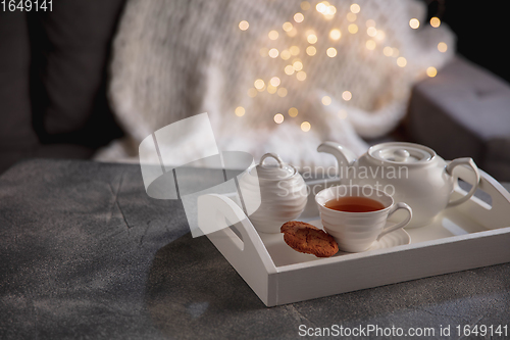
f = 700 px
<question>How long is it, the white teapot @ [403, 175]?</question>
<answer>219 mm</answer>
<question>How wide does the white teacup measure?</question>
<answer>113 mm</answer>
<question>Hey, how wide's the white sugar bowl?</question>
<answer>104 mm</answer>
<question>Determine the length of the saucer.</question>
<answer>137 mm</answer>
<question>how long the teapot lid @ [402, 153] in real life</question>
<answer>93 mm</answer>
